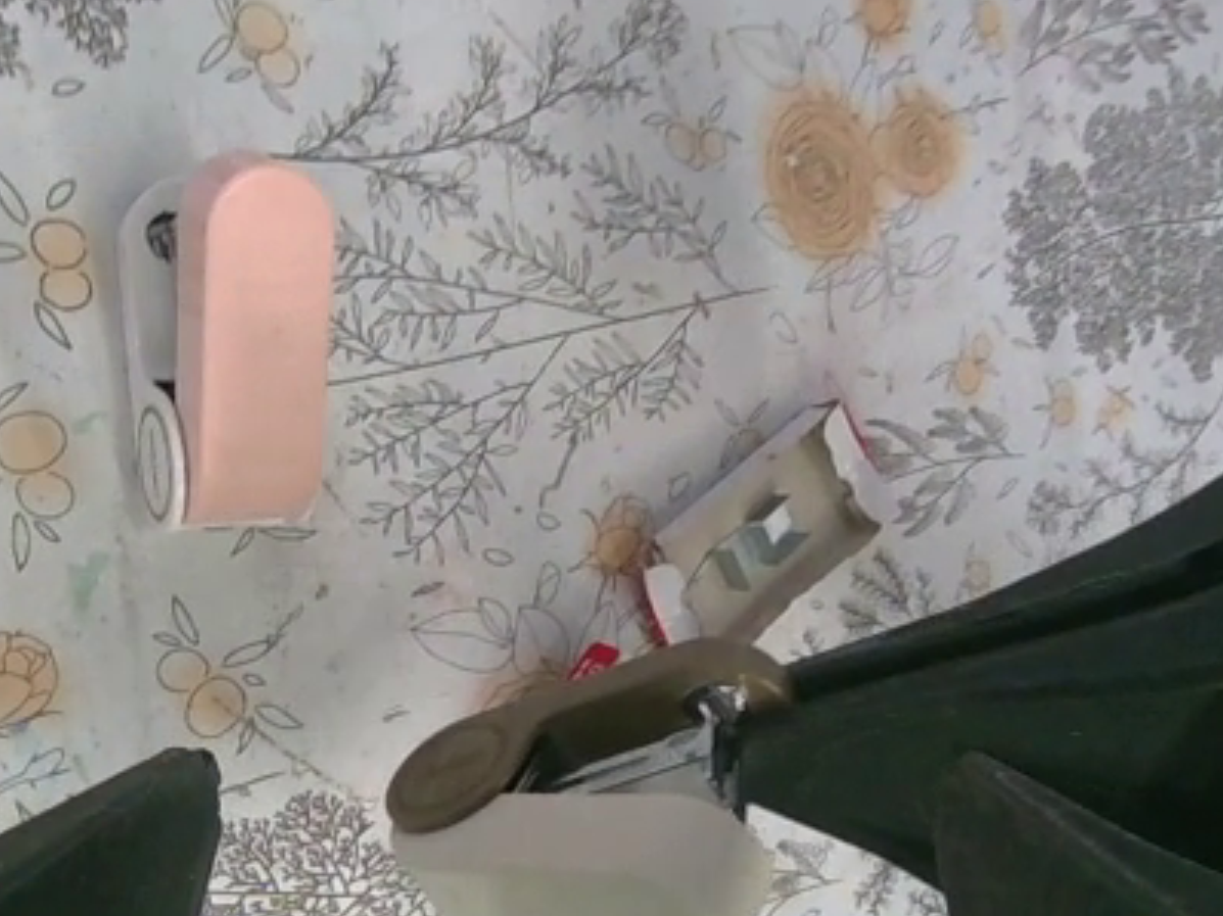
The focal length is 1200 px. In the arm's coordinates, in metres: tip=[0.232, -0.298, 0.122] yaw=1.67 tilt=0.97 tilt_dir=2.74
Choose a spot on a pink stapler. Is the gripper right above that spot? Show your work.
Pink stapler: pixel (228, 246)
Going straight down, the gripper lands at: (255, 687)
Error right in the image: about -0.021 m
Error up in the image: about 0.076 m
Image right, in the arm's axes = (cos(yaw), sin(yaw)) = (cos(1.67), sin(1.67)) = (-0.099, 0.995)
Image up, in the arm's axes = (-sin(yaw), cos(yaw)) = (-0.995, -0.099)
Move = error right * image right + error up * image up = -0.021 * (-0.099, 0.995) + 0.076 * (-0.995, -0.099) = (-0.074, -0.028) m
New position = tip + move = (0.232, -0.298) + (-0.074, -0.028) = (0.158, -0.326) m
Length of the move = sqrt((-0.074)^2 + (-0.028)^2) = 0.079 m
Lined up (within 0.02 m)? 0.079 >= 0.02, so no
